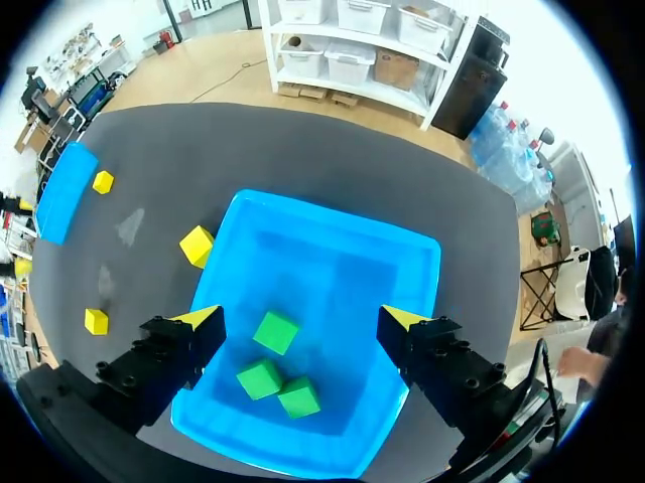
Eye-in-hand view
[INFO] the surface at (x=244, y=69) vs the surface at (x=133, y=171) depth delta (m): 1.18
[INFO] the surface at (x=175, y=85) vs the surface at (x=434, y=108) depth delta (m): 0.49
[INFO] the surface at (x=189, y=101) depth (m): 1.35
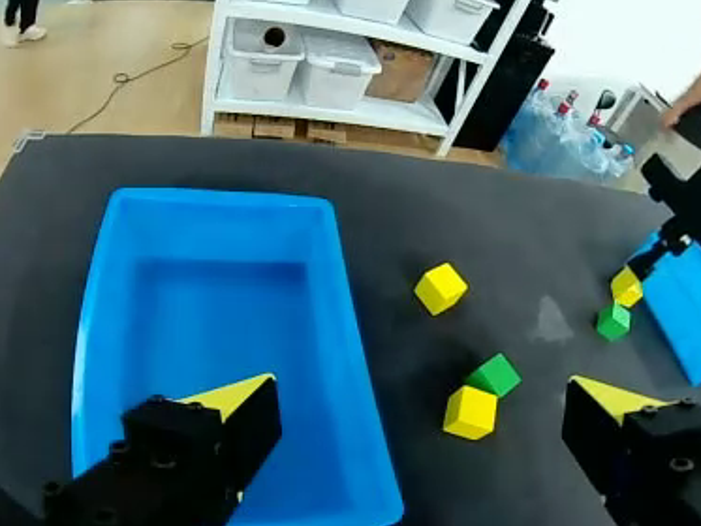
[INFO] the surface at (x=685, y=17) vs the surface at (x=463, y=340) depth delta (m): 1.32
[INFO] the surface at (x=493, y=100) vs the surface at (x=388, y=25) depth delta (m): 0.45
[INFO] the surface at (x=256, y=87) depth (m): 1.39
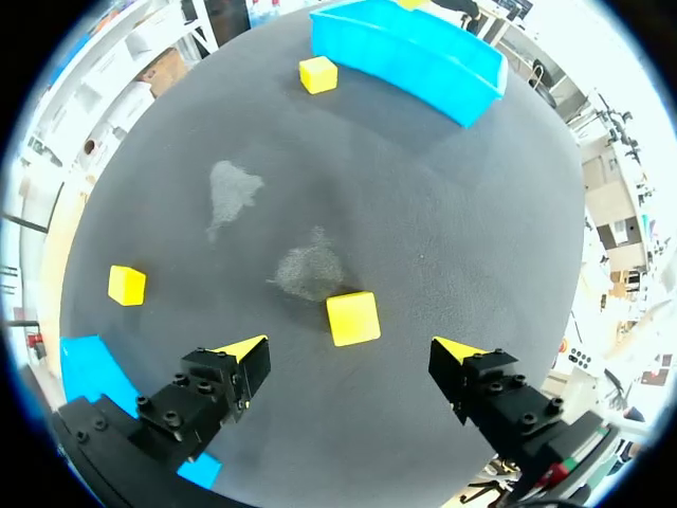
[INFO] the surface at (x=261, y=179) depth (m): 0.17
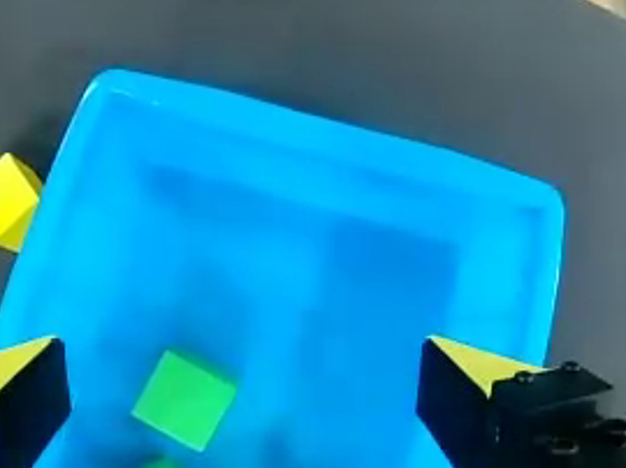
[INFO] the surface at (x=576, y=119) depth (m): 0.24
